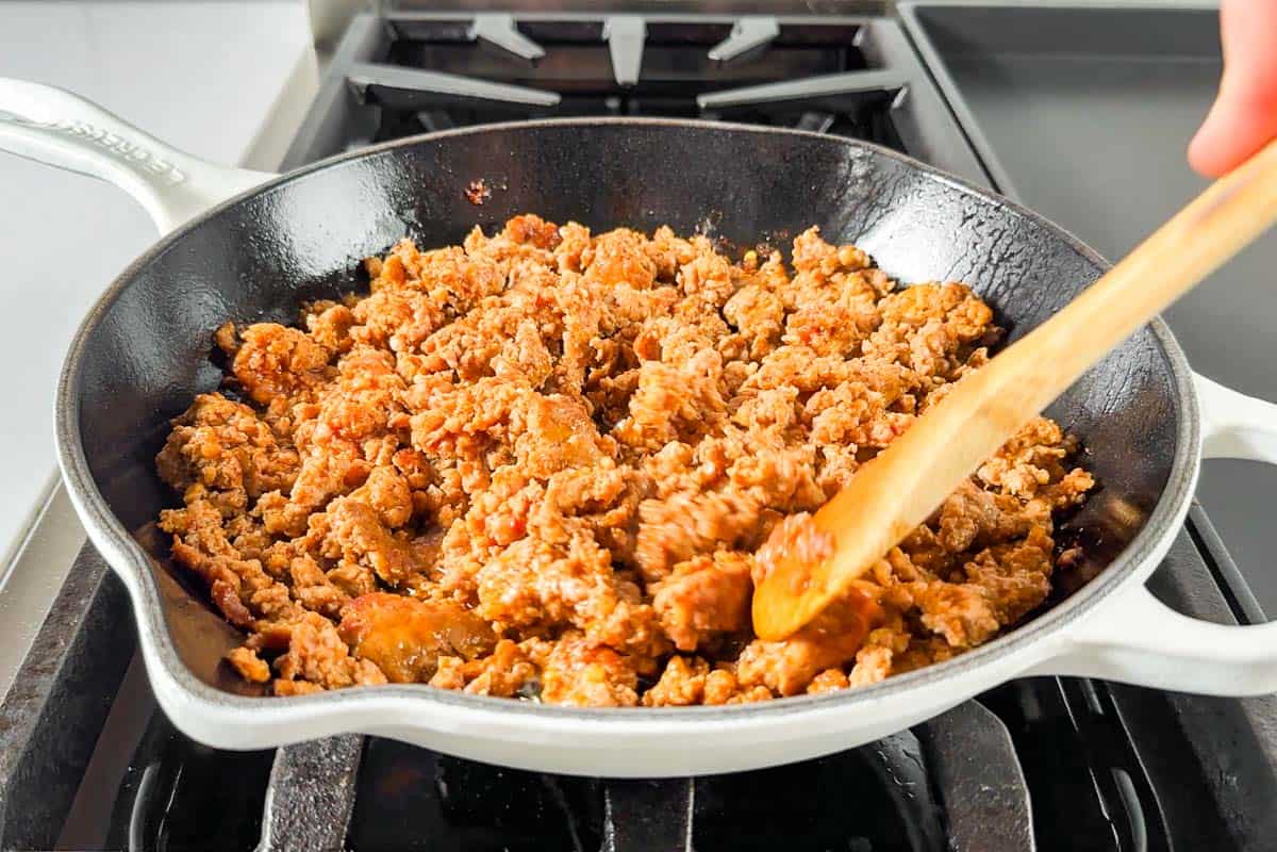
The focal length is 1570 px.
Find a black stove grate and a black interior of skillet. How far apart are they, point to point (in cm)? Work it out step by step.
Black stove grate: at (631, 78), depth ≈ 54.1 cm
Black interior of skillet: at (595, 192), depth ≈ 47.5 cm
Gap across the image ≈ 5.0 cm
Depth gap = 54.1 − 47.5 = 6.6 cm
Total distance = √(gap across the image² + depth gap²) = √(5.0² + 6.6²) = 8.3 cm
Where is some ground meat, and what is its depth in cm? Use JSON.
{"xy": [596, 470], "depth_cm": 37.6}
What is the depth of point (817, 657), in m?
0.341
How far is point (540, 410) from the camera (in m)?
0.389
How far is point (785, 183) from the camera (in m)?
0.471
